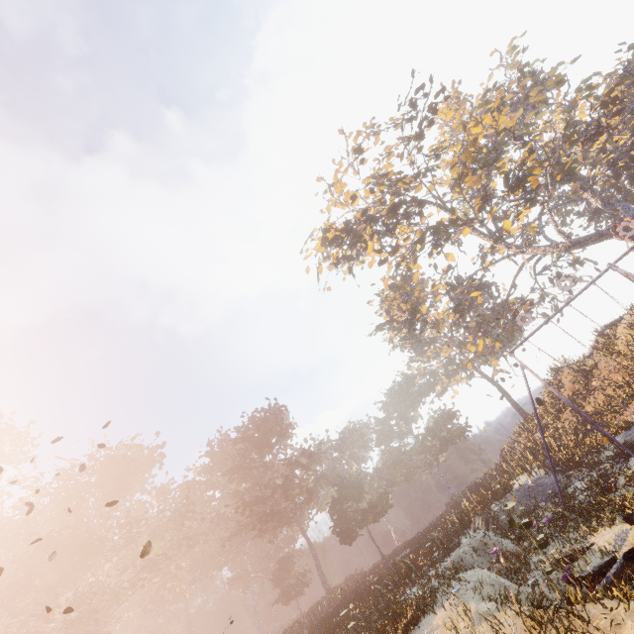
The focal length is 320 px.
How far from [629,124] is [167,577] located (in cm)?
9917

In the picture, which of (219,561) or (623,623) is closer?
(623,623)

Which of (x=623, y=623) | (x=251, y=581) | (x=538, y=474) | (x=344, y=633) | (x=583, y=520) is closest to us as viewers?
(x=623, y=623)

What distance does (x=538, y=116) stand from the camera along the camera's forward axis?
2300cm

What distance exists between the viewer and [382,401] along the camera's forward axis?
5656cm

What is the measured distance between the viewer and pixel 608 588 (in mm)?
6258

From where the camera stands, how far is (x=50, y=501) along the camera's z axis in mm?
40656

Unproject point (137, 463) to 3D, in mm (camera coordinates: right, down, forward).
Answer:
(-30894, 25107, 54469)

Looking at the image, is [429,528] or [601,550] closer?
[601,550]

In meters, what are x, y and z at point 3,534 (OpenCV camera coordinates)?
(-37.62, 26.09, 38.03)

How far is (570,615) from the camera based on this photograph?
5.54 meters

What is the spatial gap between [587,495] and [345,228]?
21029 millimetres

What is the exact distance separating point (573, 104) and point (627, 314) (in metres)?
16.8

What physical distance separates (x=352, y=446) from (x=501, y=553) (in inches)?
1810

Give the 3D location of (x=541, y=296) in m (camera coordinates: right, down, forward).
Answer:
(23.38, -2.12, 33.03)

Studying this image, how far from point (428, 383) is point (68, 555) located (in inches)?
1947

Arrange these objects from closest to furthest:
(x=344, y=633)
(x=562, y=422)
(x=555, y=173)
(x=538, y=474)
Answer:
1. (x=344, y=633)
2. (x=538, y=474)
3. (x=555, y=173)
4. (x=562, y=422)

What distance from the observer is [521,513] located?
1728 cm

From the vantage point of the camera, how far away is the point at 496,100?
3197 cm

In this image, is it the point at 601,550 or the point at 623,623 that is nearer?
the point at 623,623

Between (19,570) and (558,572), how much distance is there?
156 feet

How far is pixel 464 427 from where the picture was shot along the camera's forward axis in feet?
165

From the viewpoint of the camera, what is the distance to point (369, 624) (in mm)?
12539
